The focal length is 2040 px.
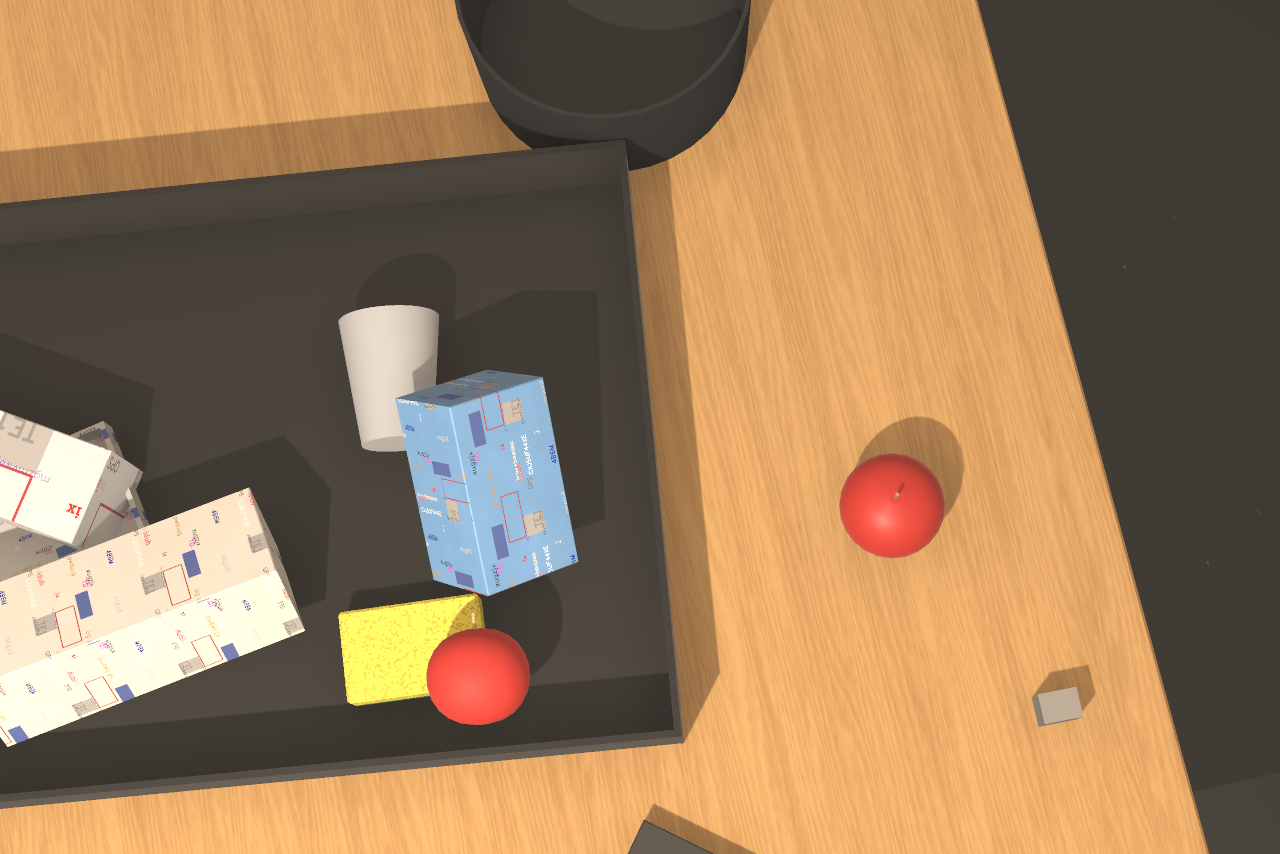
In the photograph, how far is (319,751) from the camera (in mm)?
1367

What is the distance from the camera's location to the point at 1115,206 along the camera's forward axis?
2407 mm

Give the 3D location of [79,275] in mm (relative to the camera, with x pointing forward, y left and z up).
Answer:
(1444, 397, 107)

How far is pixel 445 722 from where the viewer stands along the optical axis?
4.487 ft

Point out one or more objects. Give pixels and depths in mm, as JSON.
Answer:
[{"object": "box", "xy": [487, 480], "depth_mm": 1287}, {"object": "block", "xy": [1057, 706], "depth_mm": 1330}]

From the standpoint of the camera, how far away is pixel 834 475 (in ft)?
4.58

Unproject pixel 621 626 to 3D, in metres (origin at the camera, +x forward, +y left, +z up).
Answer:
(1.376, 0.013, -0.135)

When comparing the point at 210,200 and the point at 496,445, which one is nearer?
the point at 496,445

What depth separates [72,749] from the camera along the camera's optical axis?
137.4 cm

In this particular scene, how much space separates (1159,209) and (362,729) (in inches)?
54.58

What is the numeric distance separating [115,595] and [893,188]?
0.60 metres

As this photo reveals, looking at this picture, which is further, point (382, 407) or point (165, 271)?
point (165, 271)

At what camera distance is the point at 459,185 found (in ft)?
4.65

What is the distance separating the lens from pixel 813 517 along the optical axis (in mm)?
1390

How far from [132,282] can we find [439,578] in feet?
1.04

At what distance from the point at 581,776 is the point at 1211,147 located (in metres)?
1.40

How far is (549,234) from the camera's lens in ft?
4.71
